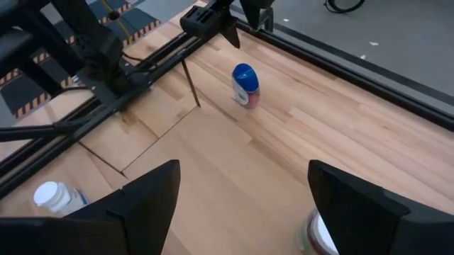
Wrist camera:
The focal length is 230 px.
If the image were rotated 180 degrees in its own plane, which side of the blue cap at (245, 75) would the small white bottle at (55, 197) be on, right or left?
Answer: right
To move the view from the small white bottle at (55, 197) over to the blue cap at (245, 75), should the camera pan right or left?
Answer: right
